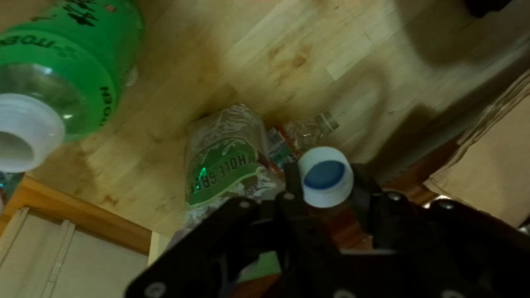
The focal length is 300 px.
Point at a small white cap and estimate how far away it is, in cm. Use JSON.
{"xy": [32, 126], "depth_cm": 13.2}
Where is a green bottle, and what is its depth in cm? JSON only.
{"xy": [68, 51], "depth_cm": 15.6}
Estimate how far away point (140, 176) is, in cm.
40.7
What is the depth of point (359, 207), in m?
0.15
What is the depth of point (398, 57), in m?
0.37
